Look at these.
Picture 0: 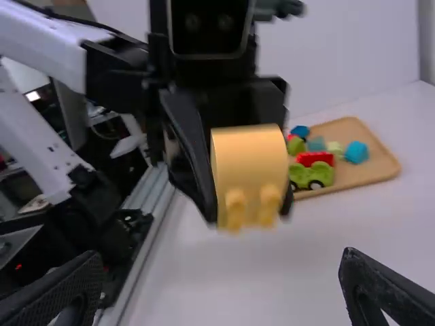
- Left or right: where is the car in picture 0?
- Right.
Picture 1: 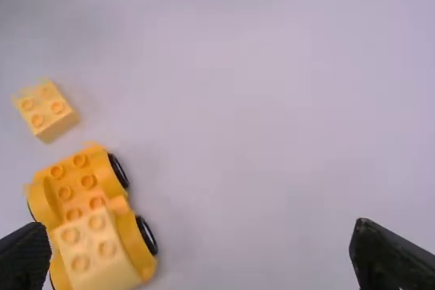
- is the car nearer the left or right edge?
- Left.
